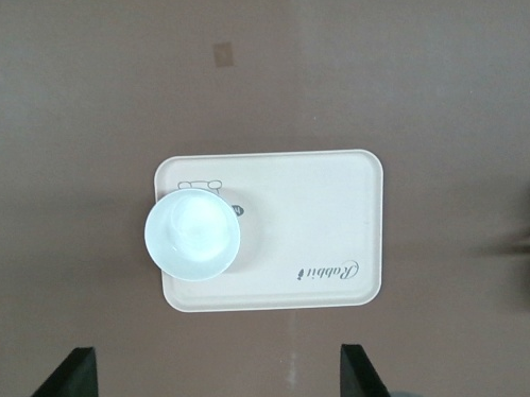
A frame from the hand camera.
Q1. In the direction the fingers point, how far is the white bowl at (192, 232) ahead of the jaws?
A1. About 39.0 centimeters.

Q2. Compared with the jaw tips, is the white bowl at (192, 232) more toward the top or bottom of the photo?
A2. Top.

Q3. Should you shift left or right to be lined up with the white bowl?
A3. Left.

